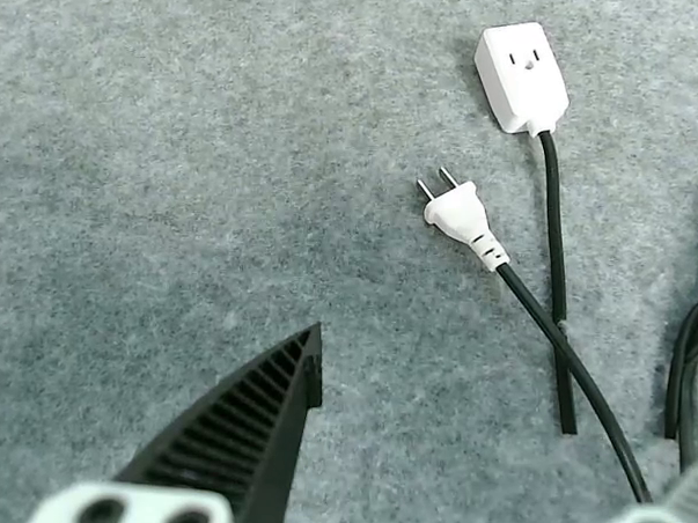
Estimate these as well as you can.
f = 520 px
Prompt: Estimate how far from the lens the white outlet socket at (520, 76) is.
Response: 23.9 centimeters

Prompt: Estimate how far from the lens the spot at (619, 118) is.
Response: 25.5 centimeters

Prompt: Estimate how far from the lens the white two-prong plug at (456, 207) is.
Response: 21.8 centimeters

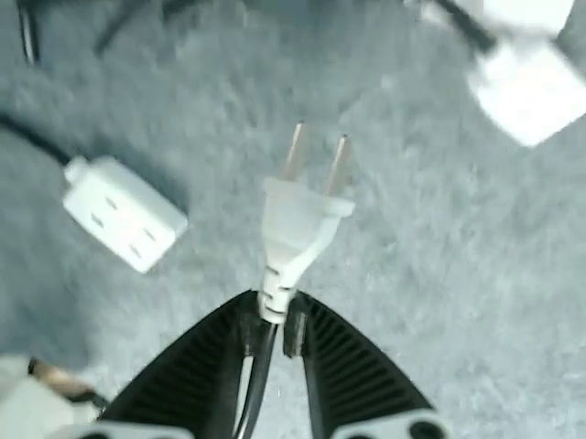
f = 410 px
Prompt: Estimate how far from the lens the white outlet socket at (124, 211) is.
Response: 19.9 centimeters

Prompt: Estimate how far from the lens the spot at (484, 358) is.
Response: 24.4 centimeters

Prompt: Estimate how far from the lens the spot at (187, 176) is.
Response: 19.8 centimeters

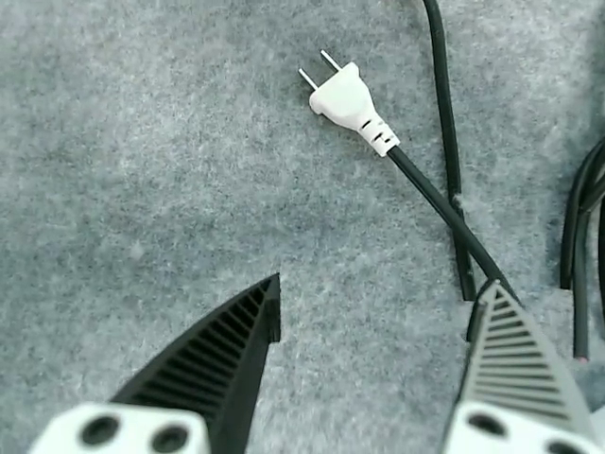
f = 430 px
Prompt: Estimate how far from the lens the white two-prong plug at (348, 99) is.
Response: 17.3 centimeters

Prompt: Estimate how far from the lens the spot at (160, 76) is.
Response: 19.0 centimeters

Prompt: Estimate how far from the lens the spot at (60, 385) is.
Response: 17.4 centimeters

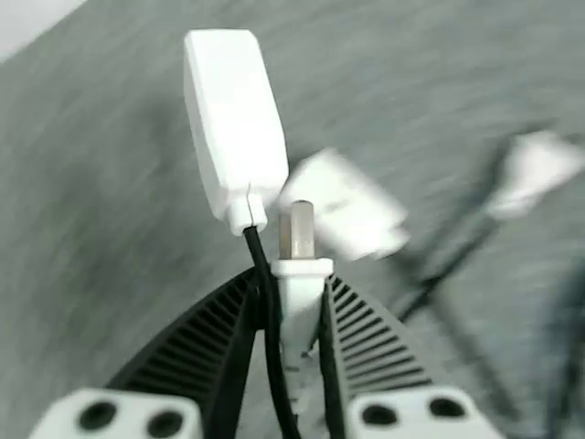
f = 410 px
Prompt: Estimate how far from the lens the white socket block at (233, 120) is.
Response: 12.0 centimeters

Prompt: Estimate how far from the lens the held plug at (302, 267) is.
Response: 11.1 centimeters

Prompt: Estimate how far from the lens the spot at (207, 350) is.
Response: 9.3 centimeters

